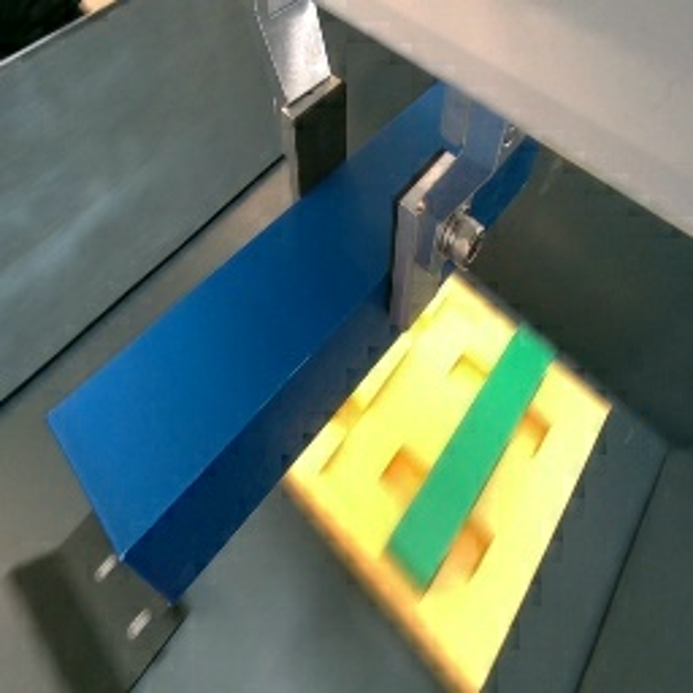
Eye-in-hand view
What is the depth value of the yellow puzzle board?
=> 364 millimetres
